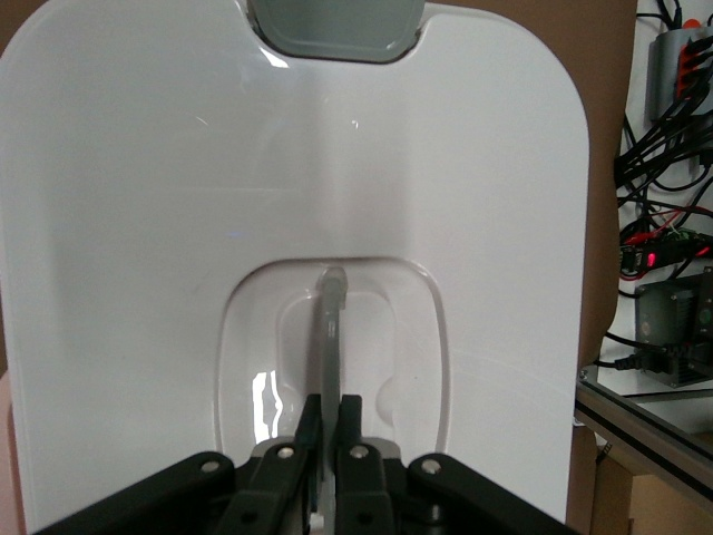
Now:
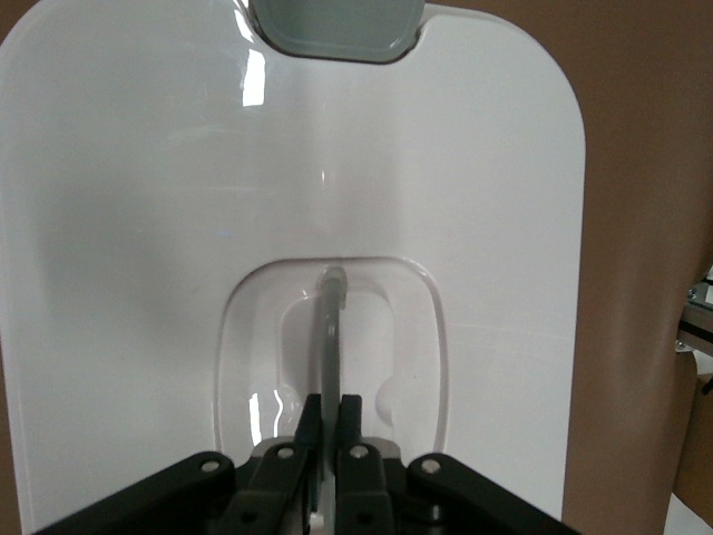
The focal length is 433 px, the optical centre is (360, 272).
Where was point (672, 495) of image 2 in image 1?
out of view
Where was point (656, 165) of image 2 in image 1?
hidden
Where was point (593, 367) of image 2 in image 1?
hidden
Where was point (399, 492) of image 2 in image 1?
on the gripper
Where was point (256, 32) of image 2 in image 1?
moved
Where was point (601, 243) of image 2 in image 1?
hidden
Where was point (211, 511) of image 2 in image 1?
on the gripper
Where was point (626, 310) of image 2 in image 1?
hidden
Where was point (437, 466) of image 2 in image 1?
on the gripper
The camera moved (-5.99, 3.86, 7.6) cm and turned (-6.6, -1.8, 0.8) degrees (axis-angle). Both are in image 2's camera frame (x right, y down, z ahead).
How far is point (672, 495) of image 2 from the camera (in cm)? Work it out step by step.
In image 1: out of view, so can't triangulate
Estimated depth ≈ 55.1 cm
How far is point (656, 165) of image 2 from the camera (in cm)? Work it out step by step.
In image 1: hidden, so can't triangulate
Estimated depth ≈ 42.0 cm
